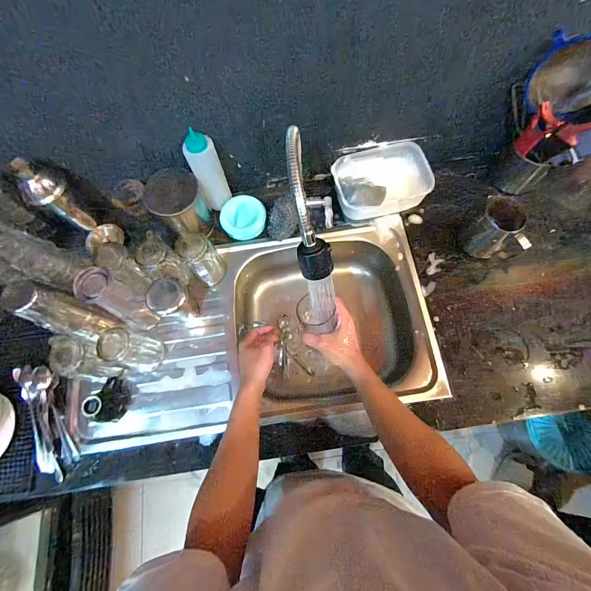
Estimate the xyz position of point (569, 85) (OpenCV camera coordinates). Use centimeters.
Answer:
(50.5, -38.4, 57.3)

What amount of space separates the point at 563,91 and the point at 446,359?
54.5cm

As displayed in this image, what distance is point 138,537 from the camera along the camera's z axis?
1.247 meters

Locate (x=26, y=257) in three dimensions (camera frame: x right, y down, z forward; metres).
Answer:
(-0.440, -0.061, 0.523)

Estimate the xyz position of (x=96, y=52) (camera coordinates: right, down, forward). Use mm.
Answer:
(-358, -436, 578)

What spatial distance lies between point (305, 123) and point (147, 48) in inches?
12.61

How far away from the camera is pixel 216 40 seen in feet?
1.929

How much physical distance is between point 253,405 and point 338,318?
0.660 feet

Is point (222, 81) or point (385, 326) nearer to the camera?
point (222, 81)

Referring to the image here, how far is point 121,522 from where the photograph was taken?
4.042ft

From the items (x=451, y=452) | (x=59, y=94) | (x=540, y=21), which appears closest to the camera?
(x=451, y=452)

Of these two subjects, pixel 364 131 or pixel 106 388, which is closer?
pixel 106 388

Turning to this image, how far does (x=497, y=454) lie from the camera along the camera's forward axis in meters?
1.353

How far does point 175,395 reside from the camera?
24.15 inches

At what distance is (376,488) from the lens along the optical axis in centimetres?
56.7

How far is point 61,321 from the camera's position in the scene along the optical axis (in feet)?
1.860

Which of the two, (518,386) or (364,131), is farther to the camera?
(364,131)

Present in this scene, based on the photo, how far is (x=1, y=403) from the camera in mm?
601

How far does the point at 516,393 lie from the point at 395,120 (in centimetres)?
61.1

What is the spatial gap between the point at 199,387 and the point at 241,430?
18.3cm

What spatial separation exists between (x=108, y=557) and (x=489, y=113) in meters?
1.817

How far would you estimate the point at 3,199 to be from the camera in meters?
0.634

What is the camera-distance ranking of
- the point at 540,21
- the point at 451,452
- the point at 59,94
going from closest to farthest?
the point at 451,452, the point at 540,21, the point at 59,94
